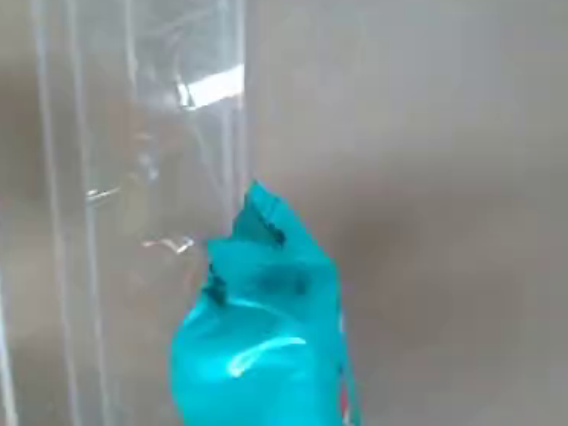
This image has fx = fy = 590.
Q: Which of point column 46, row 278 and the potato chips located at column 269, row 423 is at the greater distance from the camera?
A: Point column 46, row 278.
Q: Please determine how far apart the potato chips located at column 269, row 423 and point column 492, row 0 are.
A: Approx. 209 mm.
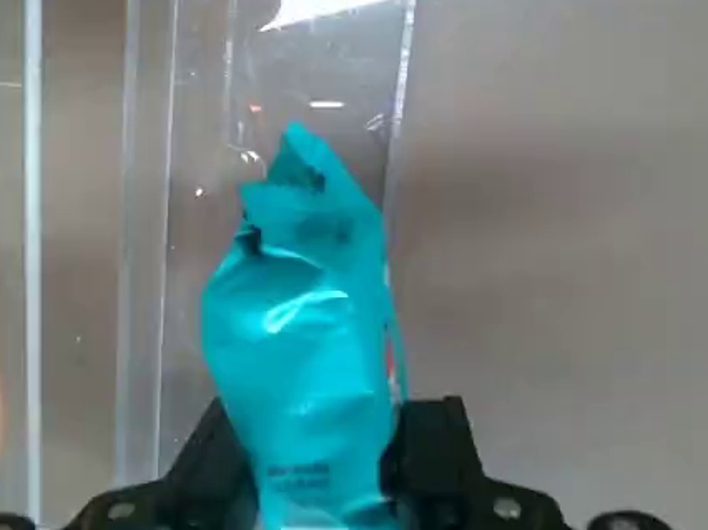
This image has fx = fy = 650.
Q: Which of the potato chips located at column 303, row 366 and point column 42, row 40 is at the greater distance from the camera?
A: Point column 42, row 40.
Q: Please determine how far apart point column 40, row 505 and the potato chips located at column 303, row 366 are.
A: Approx. 181 mm.
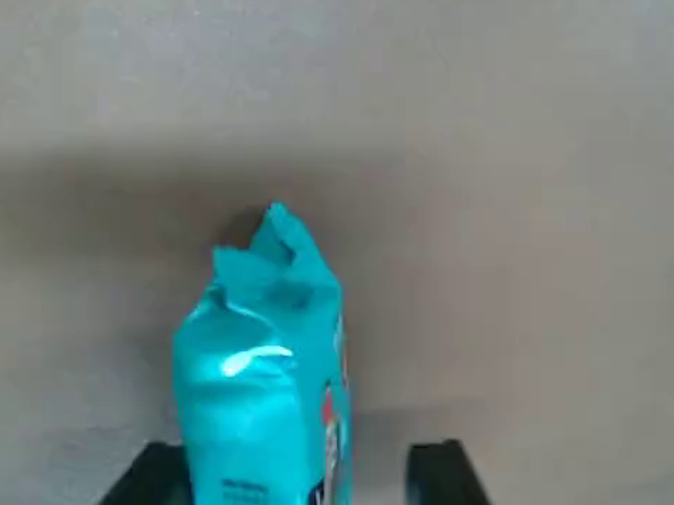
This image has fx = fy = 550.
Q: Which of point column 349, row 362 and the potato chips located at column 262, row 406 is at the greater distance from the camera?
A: Point column 349, row 362.
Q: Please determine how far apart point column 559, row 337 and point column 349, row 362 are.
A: Approx. 79 mm.
